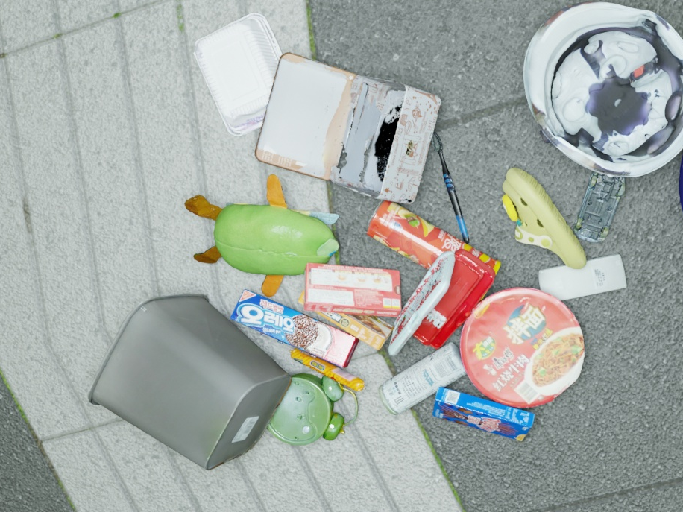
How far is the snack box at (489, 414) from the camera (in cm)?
110.5
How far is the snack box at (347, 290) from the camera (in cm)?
108.9
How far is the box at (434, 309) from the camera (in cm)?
104.4
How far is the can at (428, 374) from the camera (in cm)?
112.1
